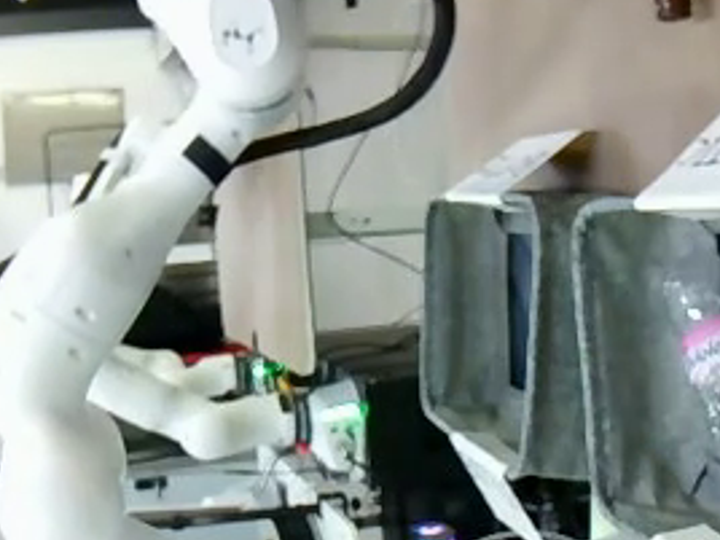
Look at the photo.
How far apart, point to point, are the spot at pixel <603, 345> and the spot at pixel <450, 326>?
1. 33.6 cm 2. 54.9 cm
1
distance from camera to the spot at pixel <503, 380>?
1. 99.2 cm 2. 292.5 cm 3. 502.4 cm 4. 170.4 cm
1
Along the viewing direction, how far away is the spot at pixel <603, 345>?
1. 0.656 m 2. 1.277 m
1
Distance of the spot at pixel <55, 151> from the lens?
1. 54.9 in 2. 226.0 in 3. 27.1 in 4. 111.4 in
2
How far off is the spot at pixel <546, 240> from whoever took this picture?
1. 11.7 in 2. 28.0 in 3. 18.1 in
2
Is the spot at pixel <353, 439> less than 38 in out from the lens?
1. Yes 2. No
2
